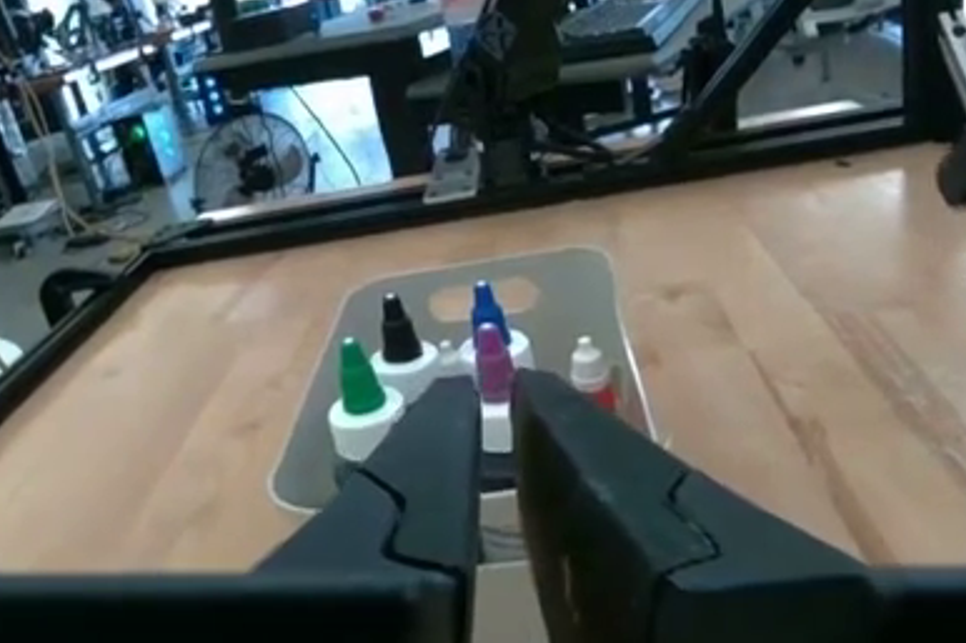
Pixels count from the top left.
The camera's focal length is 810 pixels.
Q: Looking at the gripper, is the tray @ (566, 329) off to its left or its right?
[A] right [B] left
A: [A] right
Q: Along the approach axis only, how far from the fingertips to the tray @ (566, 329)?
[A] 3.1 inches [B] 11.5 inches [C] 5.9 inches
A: [B] 11.5 inches
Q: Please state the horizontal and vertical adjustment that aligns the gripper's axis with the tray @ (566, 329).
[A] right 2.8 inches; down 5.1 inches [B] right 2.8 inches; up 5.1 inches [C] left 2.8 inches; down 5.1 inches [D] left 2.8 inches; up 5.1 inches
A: [A] right 2.8 inches; down 5.1 inches
